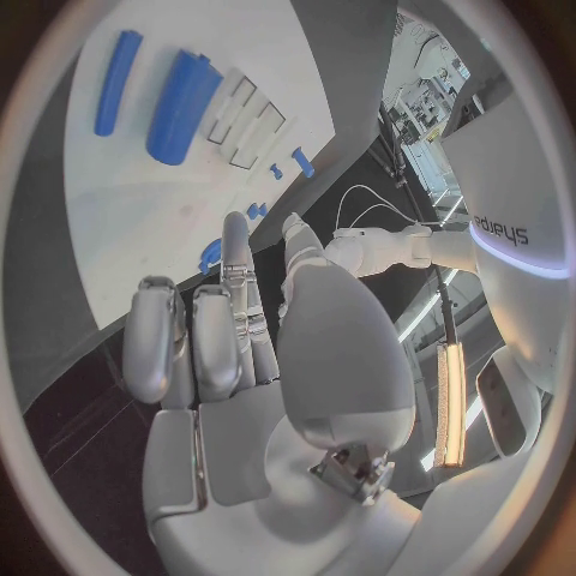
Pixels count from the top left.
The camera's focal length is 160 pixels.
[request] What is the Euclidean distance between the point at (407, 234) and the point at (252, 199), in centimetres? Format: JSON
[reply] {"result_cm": 47.9}
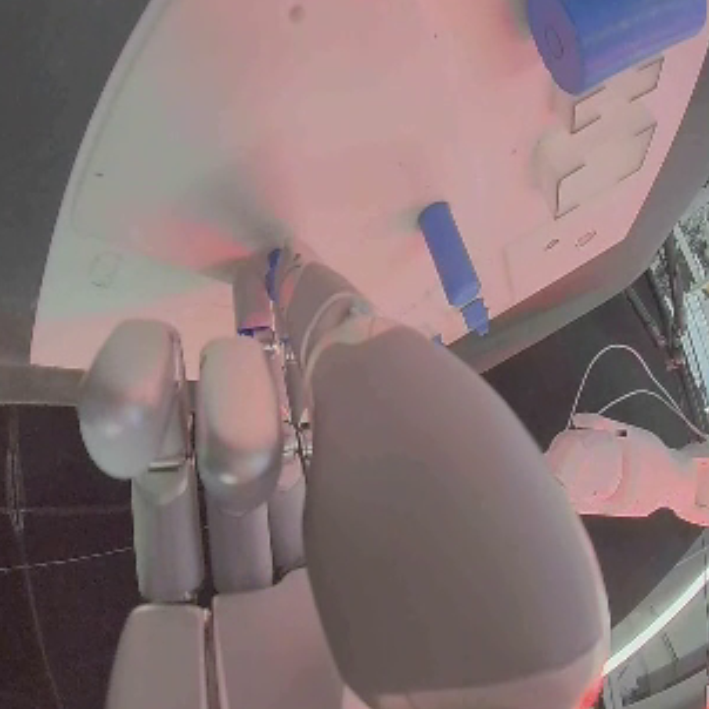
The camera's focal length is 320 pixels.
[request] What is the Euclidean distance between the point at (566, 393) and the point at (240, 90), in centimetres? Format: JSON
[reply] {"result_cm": 83.6}
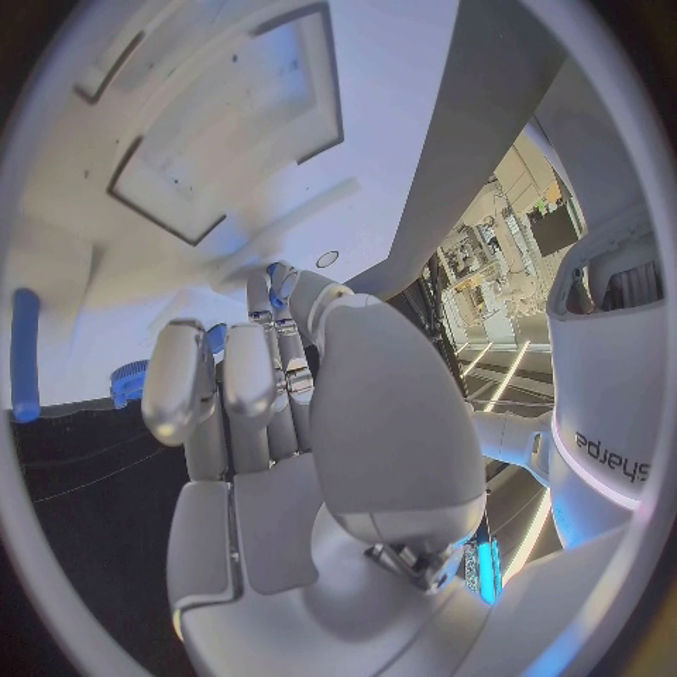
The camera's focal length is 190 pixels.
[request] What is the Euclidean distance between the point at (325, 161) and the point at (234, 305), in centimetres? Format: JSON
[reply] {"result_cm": 12.0}
